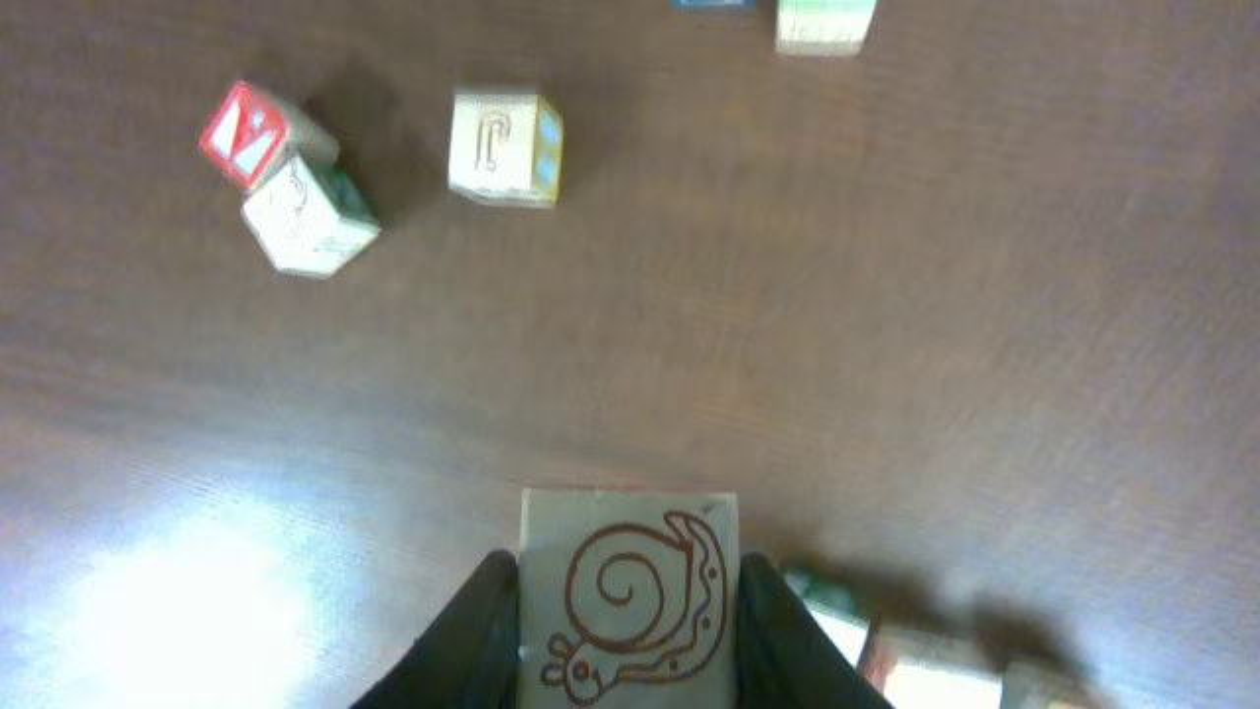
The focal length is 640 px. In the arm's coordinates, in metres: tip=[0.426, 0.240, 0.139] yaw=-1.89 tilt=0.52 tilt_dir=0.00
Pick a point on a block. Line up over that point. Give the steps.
Block: at (260, 128)
Going straight down, the gripper lands at: (622, 586)
Gap right in the picture: about -0.165 m
Gap up in the picture: about 0.129 m
Picture right, in the arm's axes = (cos(yaw), sin(yaw)) = (cos(-1.89), sin(-1.89)) = (-0.314, -0.949)
Picture up, in the arm's axes = (-sin(yaw), cos(yaw)) = (0.949, -0.314)
Move = gap right * picture right + gap up * picture up = -0.165 * (-0.314, -0.949) + 0.129 * (0.949, -0.314) = (0.174, 0.116) m
New position = tip + move = (0.426, 0.240) + (0.174, 0.116) = (0.600, 0.356) m
Distance to move = sqrt(0.174^2 + 0.116^2) = 0.209 m
Already lined up (within 0.02 m)? 0.209 >= 0.02, so no
